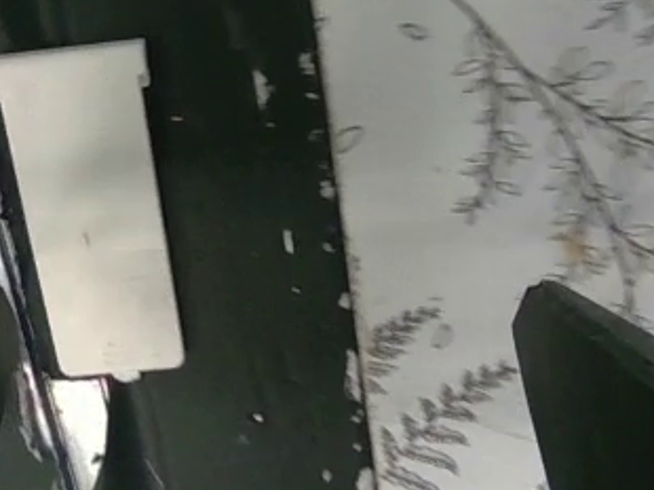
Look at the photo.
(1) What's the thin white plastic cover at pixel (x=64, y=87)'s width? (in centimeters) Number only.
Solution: 2.4
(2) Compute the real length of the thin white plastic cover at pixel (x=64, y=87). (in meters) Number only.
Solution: 0.062
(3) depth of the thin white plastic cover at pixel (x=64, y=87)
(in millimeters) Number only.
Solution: 155
